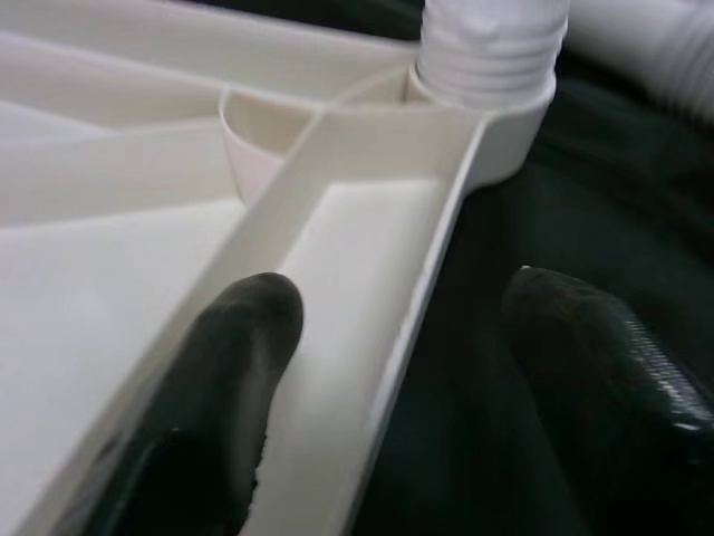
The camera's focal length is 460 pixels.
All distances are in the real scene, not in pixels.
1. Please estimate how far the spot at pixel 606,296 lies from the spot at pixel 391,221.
11.2 centimetres
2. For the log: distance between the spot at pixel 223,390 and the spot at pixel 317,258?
10.8 centimetres
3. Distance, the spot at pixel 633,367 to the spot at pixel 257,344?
5.5 centimetres
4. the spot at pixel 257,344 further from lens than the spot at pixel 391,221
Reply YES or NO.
NO
